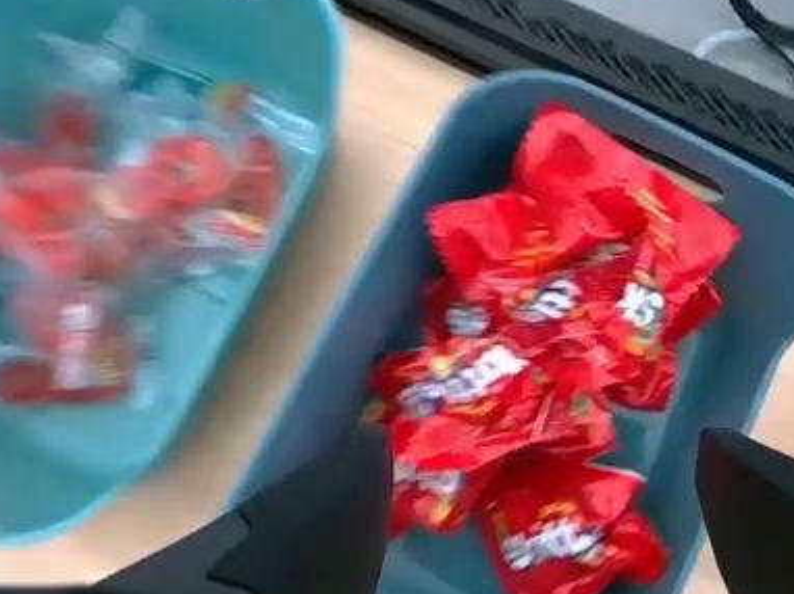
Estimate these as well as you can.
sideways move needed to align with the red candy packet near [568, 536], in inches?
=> Probably 0.7 inches right.
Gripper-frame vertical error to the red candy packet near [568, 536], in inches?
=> Move 3.7 inches down.
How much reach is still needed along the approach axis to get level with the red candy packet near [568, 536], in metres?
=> Looks like 0.097 metres.
